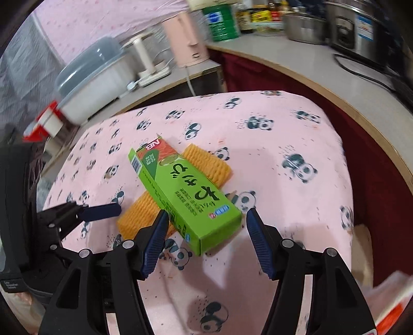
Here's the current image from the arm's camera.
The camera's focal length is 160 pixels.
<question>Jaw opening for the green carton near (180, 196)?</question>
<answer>47 millimetres.</answer>
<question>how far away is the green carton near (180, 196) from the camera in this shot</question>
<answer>126 millimetres.</answer>
